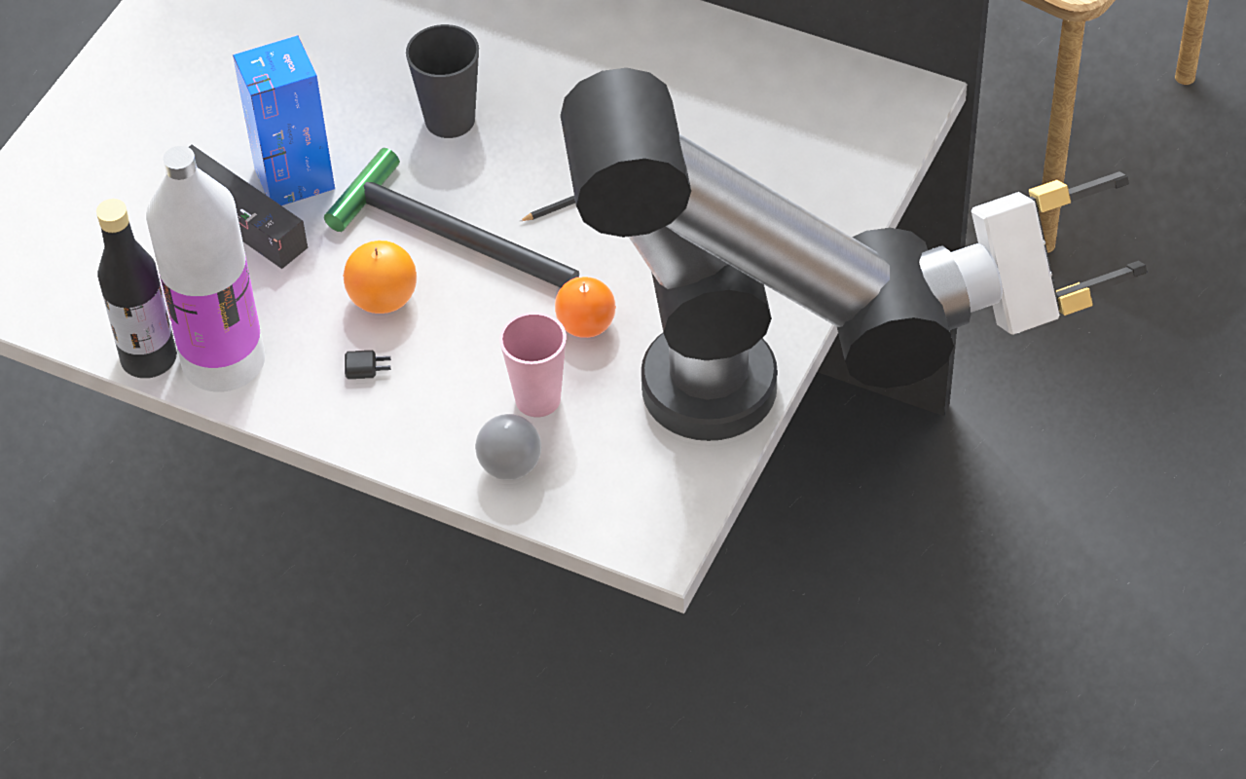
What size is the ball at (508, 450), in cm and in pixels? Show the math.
Actual span ~ 6.5 cm
Edge pixels: (508, 414), (508, 479)
Span in pixels = 479 - 414 = 65 px
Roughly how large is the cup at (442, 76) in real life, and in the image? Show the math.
Actual span ~ 12.5 cm
Edge pixels: (442, 24), (442, 137)
Span in pixels = 137 - 24 = 113 px
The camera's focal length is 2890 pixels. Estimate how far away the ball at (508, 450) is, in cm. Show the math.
Distance from the camera = focal length * actual span / span in pixels = 2890 * 6.5 / 65 = 289.0 cm
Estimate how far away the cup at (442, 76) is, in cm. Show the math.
Distance from the camera = focal length * actual span / span in pixels = 2890 * 12.5 / 113 = 319.7 cm
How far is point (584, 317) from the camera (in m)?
2.986
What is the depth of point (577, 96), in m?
2.677
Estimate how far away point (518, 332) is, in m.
2.931
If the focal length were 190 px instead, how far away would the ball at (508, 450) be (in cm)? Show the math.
Distance from the camera = focal length * actual span / span in pixels = 190 * 6.5 / 65 = 19.0 cm
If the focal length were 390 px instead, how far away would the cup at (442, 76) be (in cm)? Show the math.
Distance from the camera = focal length * actual span / span in pixels = 390 * 12.5 / 113 = 43.1 cm
